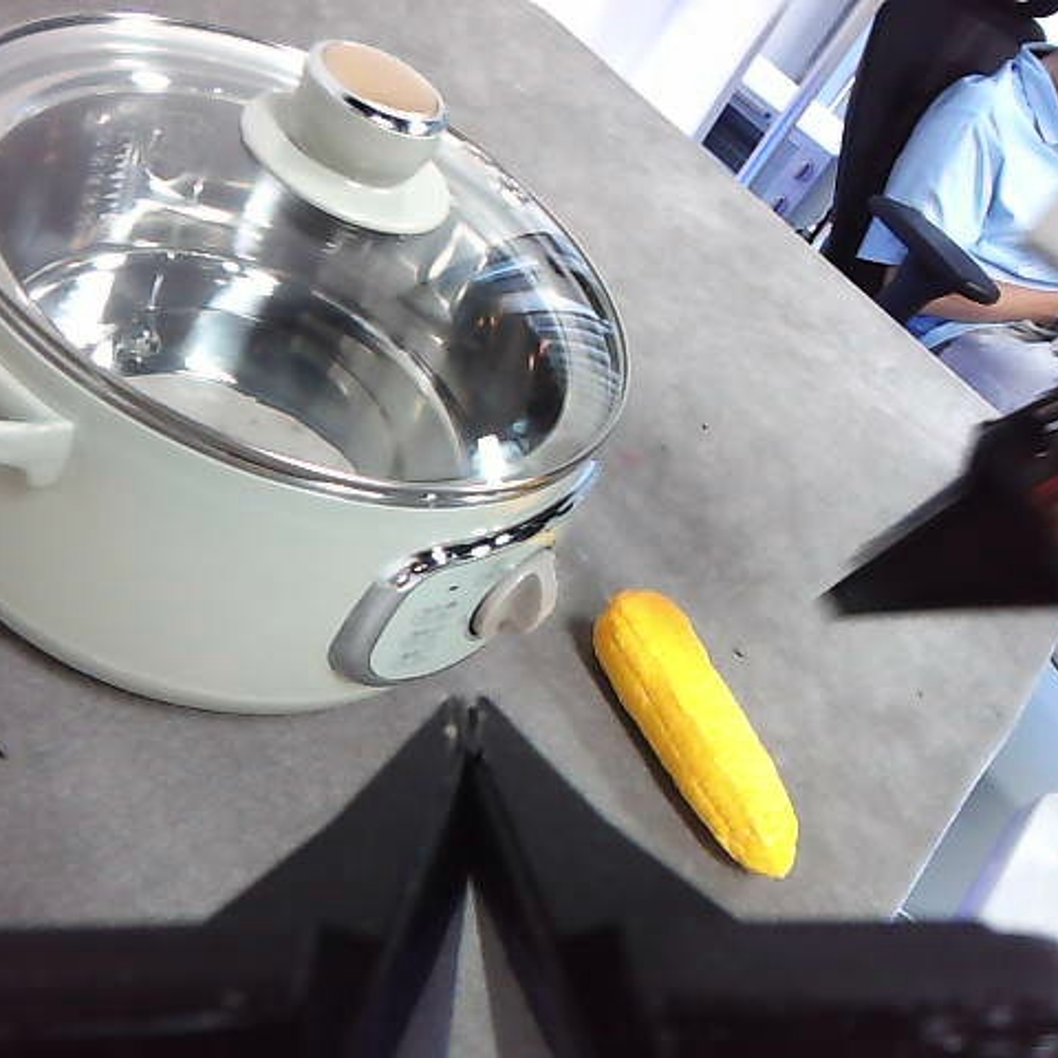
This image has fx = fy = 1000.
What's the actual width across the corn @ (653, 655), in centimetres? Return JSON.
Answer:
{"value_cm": 4.3}
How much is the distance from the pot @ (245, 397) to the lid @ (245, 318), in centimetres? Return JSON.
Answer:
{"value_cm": 3.8}
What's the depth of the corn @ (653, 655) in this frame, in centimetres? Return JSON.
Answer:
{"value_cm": 44.7}
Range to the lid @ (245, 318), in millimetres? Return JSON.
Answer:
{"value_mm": 434}
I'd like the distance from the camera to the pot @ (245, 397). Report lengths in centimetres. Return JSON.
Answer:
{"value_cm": 45.4}
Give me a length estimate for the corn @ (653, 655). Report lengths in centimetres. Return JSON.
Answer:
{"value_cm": 13.8}
